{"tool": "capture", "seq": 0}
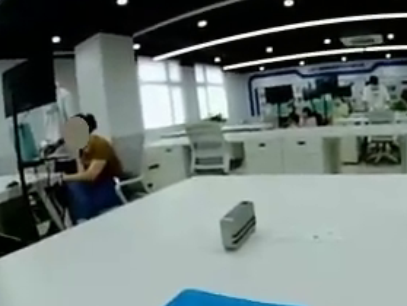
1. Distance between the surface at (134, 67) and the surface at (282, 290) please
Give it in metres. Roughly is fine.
About 4.4 m.
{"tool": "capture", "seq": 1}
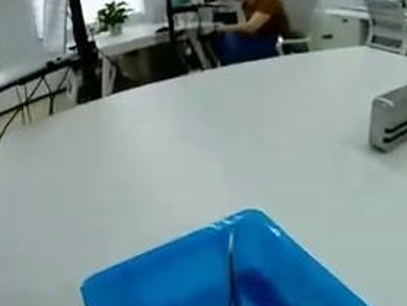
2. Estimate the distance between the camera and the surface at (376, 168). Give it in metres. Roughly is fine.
About 0.3 m.
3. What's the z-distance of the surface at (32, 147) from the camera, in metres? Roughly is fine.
About 0.5 m.
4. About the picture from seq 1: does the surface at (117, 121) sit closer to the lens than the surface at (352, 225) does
Nope.
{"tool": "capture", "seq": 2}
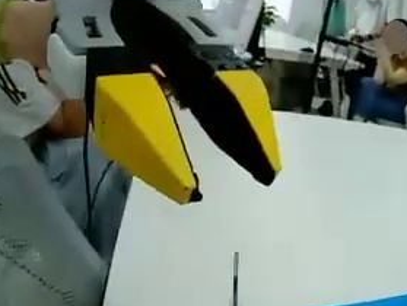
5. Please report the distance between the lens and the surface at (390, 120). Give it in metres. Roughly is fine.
About 1.7 m.
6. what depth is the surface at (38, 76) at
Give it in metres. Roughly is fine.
About 0.7 m.
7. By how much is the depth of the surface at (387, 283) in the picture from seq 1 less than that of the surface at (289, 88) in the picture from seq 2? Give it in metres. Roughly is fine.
2.4 m.
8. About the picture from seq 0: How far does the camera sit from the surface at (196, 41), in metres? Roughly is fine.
About 5.0 m.
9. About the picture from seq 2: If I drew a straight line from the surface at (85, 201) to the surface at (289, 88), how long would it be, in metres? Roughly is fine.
About 2.3 m.
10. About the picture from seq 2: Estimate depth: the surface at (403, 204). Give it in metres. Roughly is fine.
About 0.4 m.
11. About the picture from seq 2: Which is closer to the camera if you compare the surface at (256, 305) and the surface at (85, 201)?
The surface at (256, 305).
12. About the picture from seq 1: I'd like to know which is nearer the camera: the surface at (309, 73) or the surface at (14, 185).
The surface at (14, 185).
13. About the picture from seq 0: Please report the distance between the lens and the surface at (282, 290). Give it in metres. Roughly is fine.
About 0.4 m.
